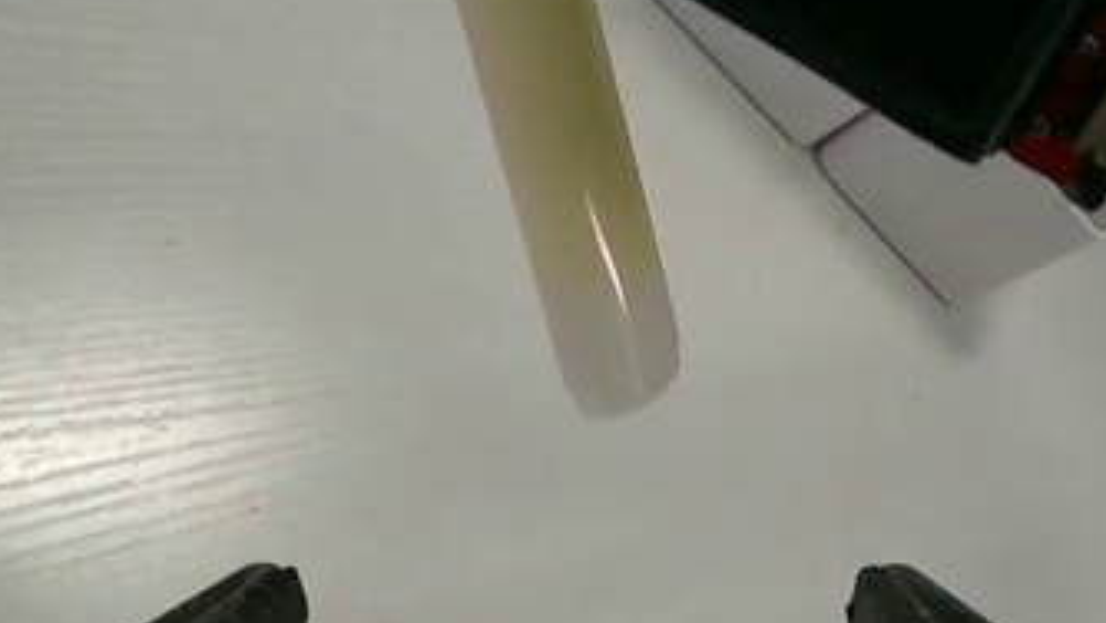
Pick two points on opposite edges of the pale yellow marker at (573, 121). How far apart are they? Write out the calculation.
Physical size ≈ 1.7 cm
Edge pixels: (497, 142), (622, 108)
Size in the image = sqrt((622 - 497)^2 + (142 - 108)^2) = 130 px
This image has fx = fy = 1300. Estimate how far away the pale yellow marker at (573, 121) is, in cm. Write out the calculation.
Distance from the camera = focal length * physical size / size in the image = 1300 * 1.7 / 130 = 17.0 cm
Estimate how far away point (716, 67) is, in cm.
48.4
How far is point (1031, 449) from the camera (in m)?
0.536
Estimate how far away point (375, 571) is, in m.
0.309
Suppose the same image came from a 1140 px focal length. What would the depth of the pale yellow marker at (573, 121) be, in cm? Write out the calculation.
Distance from the camera = focal length * physical size / size in the image = 1140 * 1.7 / 130 = 14.9 cm
